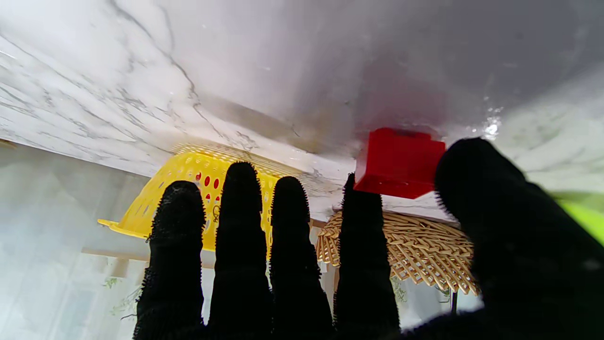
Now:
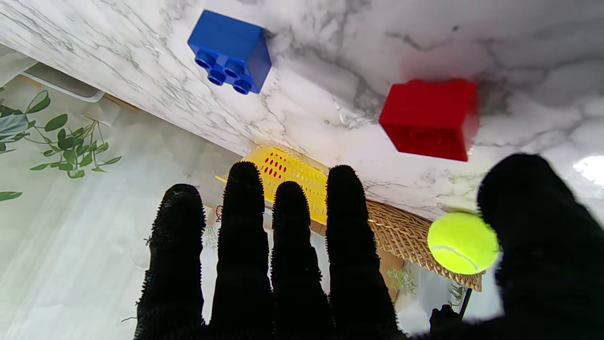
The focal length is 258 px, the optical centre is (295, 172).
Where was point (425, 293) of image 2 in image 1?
[415, 297]
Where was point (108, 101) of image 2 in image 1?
out of view
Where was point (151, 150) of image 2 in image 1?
[40, 197]
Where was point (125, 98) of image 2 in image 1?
out of view
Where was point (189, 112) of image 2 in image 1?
[31, 114]
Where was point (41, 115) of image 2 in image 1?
out of view
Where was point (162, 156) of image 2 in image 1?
[60, 202]
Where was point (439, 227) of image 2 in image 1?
hidden
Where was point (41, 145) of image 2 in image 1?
out of view
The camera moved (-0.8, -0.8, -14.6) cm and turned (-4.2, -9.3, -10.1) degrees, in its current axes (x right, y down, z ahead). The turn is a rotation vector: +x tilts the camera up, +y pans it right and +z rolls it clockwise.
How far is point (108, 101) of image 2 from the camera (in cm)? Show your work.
In image 1: out of view, so can't triangulate
Depth: about 69.1 cm
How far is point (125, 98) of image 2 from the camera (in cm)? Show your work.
In image 1: out of view, so can't triangulate
Depth: about 47.3 cm
